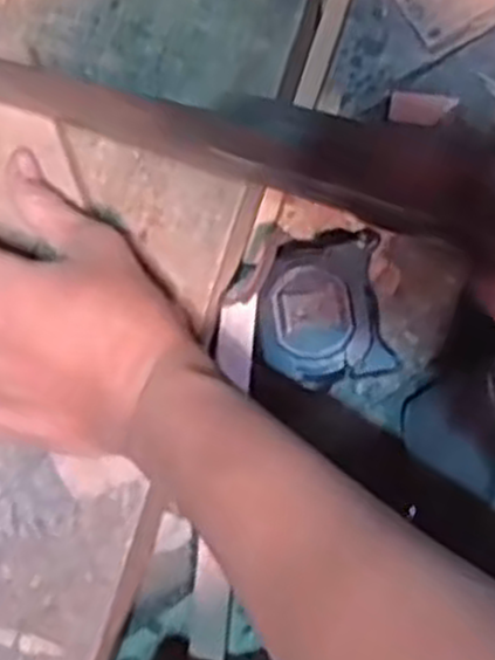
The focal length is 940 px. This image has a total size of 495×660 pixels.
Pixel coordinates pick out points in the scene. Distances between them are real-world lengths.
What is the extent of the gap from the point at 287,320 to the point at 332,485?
180 millimetres

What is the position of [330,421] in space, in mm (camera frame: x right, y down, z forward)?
(44, 46, 491)

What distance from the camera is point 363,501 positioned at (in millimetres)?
282

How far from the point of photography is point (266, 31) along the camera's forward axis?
433 millimetres

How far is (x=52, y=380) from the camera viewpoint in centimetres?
36.4

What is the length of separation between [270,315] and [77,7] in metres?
0.173

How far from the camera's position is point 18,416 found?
376mm

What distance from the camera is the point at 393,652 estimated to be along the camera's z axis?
229 mm

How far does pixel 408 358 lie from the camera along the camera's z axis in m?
0.491

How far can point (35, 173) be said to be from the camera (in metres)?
0.405

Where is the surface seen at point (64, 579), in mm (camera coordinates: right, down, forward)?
(-74, 102, 420)

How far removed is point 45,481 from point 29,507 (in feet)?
0.039

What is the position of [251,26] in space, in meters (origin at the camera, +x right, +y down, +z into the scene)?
(0.002, -0.144, 0.435)

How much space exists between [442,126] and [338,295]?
0.117 m

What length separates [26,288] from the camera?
35.1 cm

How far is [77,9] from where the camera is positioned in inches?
17.40
